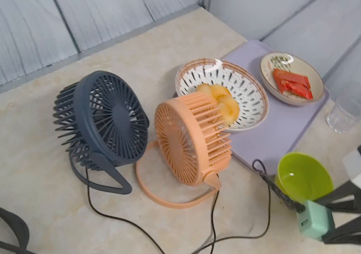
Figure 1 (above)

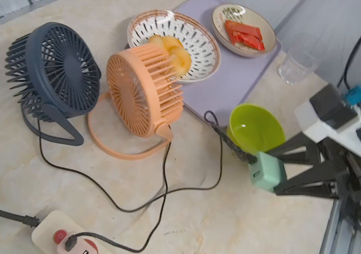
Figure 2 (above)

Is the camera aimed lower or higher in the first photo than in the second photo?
higher
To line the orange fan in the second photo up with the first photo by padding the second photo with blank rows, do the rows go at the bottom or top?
top
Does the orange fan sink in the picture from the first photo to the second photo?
no
